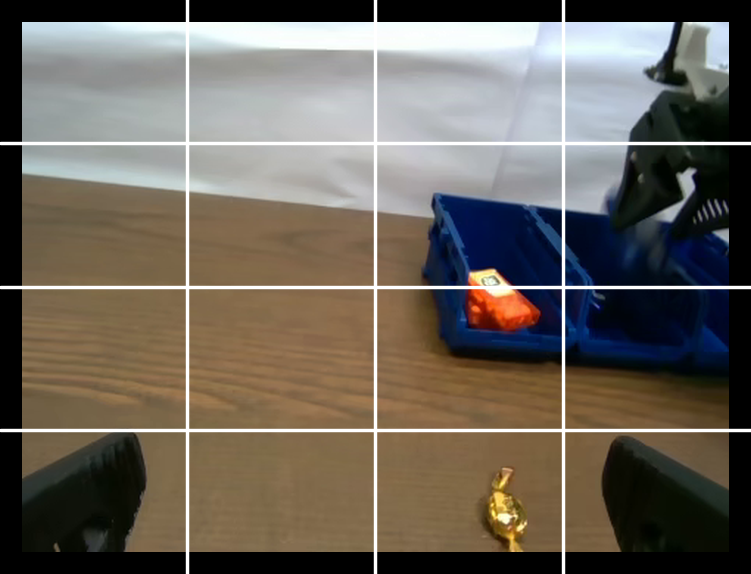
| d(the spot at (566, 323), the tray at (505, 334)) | 2 inches |
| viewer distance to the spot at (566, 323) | 15 inches |
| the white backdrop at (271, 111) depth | 22 inches |
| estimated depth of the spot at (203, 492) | 10 inches |
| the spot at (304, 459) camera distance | 11 inches |
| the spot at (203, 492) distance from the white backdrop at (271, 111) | 17 inches |
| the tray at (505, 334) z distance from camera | 15 inches |
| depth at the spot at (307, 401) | 13 inches |
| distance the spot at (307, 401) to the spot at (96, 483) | 10 inches |
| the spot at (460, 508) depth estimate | 11 inches |
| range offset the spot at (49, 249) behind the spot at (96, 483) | 14 inches |
